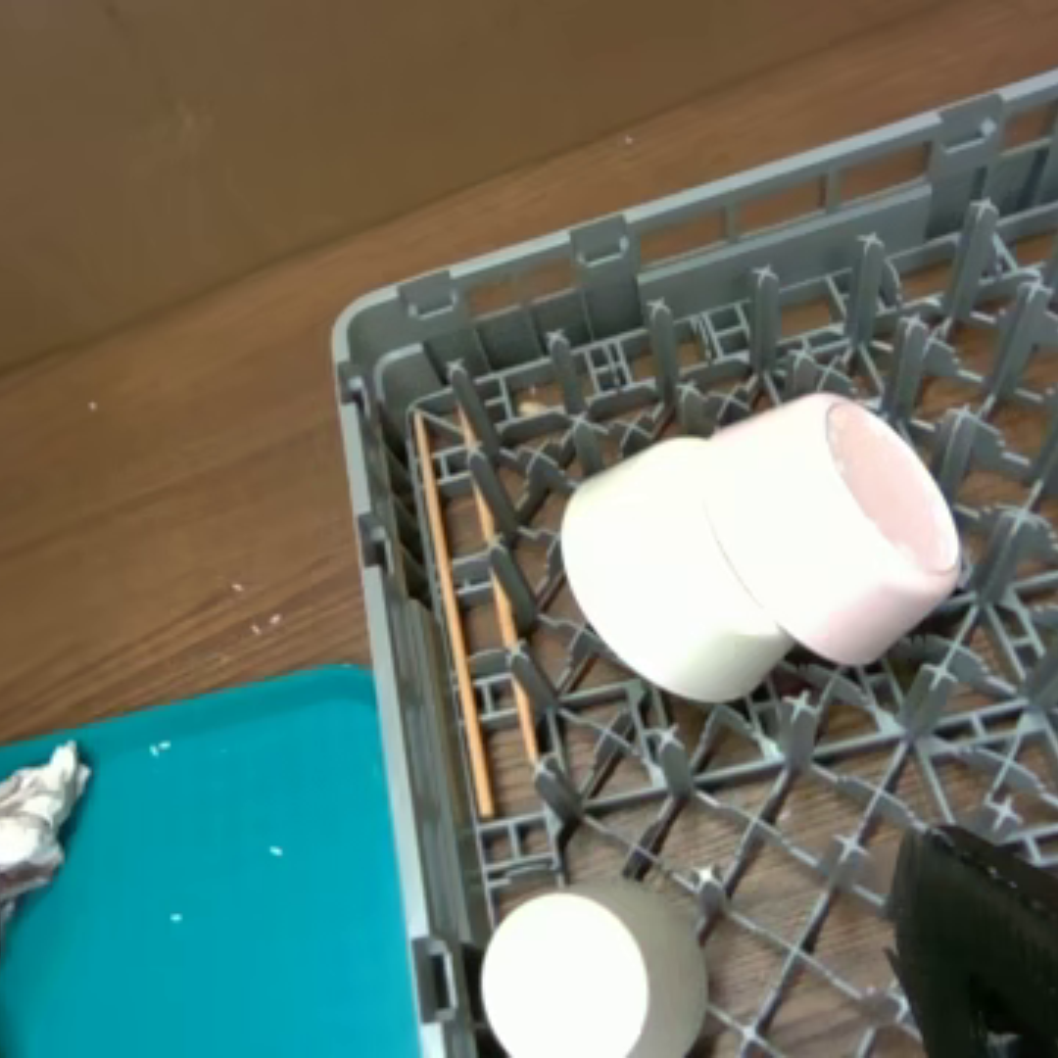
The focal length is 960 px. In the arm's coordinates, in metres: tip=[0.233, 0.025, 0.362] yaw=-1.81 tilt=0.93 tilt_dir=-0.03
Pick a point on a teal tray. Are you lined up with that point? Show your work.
Teal tray: at (207, 941)
Where the gripper would land if it went straight down: (650, 976)
Gap right in the picture ≈ -0.228 m
Gap up in the picture ≈ 0.020 m
Picture right, in the arm's axes = (cos(yaw), sin(yaw)) = (cos(-1.81), sin(-1.81)) = (-0.237, -0.972)
Picture up, in the arm's axes = (-sin(yaw), cos(yaw)) = (0.972, -0.237)
Move = gap right · picture right + gap up · picture up = -0.228 · (-0.237, -0.972) + 0.020 · (0.972, -0.237) = (0.073, 0.217) m
Goal = tip + move = (0.233, 0.025) + (0.073, 0.217) = (0.306, 0.242) m
Distance to move = √(0.073² + 0.217²) = 0.229 m
Lined up (within 0.02 m)? 0.229 ≥ 0.02, so no
